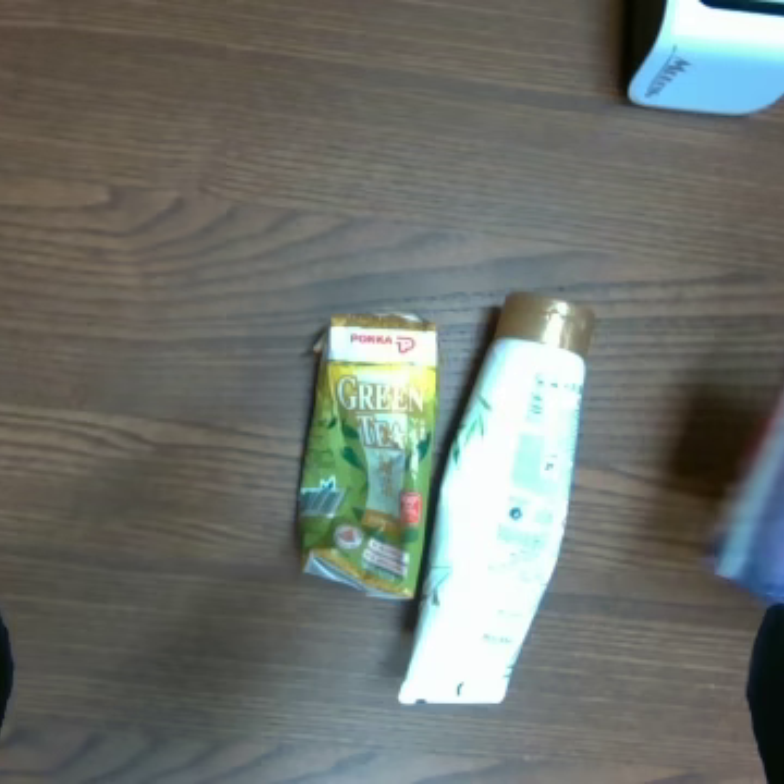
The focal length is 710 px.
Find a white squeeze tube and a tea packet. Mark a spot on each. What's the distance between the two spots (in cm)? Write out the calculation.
White squeeze tube: pixel (508, 475), depth ≈ 35.0 cm
Tea packet: pixel (369, 456), depth ≈ 33.9 cm
Offset in the image plane ≈ 7.0 cm
Depth offset = 35.0 − 33.9 = 1.1 cm
Distance = √(offset in the image plane² + depth offset²) = √(7.0² + 1.1²) = 7.1 cm
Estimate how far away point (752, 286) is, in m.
0.413
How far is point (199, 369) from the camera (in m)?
0.378
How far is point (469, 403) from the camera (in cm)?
36.9
